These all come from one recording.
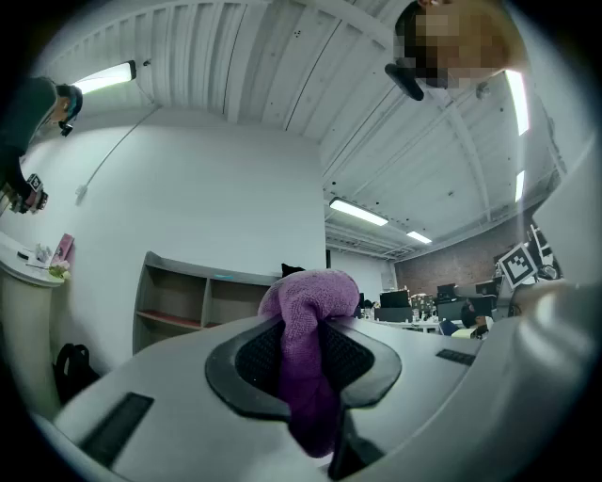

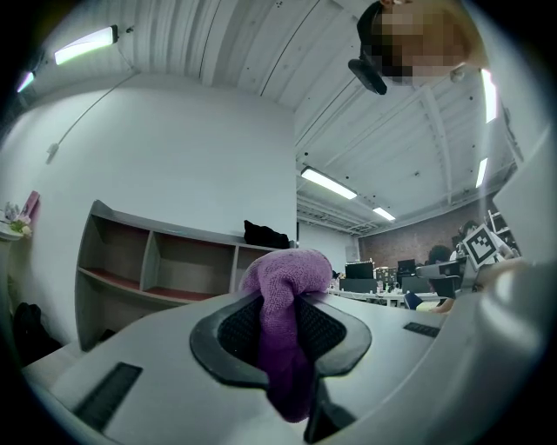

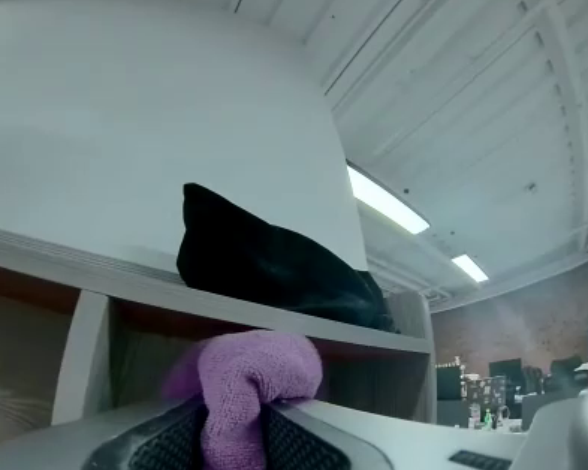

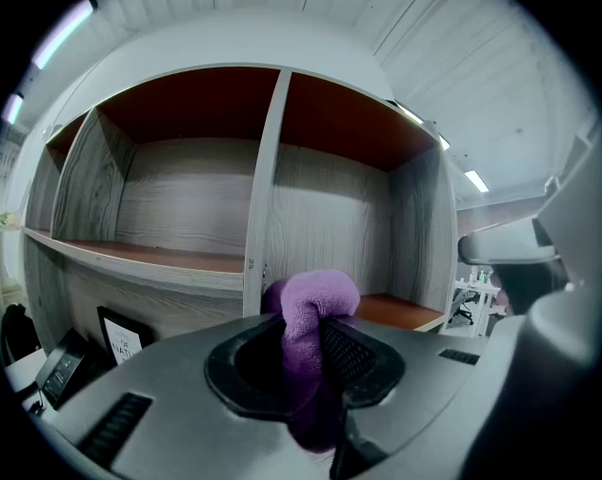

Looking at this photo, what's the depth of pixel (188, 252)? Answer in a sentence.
The distance between the lens and pixel (188, 252) is 0.19 meters.
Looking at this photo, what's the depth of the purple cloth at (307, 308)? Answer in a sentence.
The purple cloth at (307, 308) lies at roughly 0.08 meters from the camera.
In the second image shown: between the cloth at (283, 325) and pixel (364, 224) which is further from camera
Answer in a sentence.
From the camera's viewpoint, the farther of the cloth at (283, 325) and pixel (364, 224) is pixel (364, 224).
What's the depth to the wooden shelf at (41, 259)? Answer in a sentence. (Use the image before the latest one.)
Looking through the camera, the wooden shelf at (41, 259) is about 0.06 meters away.
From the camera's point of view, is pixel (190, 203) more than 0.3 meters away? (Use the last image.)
No
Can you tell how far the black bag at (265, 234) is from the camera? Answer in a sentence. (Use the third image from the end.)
The image puts the black bag at (265, 234) at a depth of 0.59 meters.
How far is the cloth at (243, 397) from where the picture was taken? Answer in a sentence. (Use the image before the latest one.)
The cloth at (243, 397) lies at roughly 0.07 meters from the camera.
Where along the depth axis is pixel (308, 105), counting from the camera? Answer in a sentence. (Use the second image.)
Seen from the camera, pixel (308, 105) lies at a depth of 1.23 meters.
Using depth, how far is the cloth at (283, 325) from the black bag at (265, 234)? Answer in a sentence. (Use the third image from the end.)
Going straight from the cloth at (283, 325) to the black bag at (265, 234) covers 0.51 meters.
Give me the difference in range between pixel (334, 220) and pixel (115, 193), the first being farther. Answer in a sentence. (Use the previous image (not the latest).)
Compared with pixel (115, 193), pixel (334, 220) is farther from the lens by 0.21 meters.
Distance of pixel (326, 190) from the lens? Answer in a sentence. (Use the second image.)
The image puts pixel (326, 190) at a depth of 2.81 meters.
